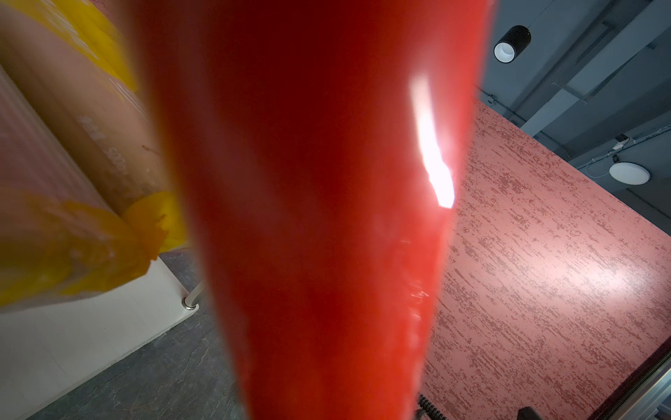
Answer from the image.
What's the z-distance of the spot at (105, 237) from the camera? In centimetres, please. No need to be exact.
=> 7 centimetres
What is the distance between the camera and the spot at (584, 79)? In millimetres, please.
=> 1845 millimetres
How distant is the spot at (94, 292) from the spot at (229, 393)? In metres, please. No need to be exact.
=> 0.55 metres
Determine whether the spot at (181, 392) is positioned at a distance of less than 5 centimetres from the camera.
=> No
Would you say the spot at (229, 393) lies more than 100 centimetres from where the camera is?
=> No
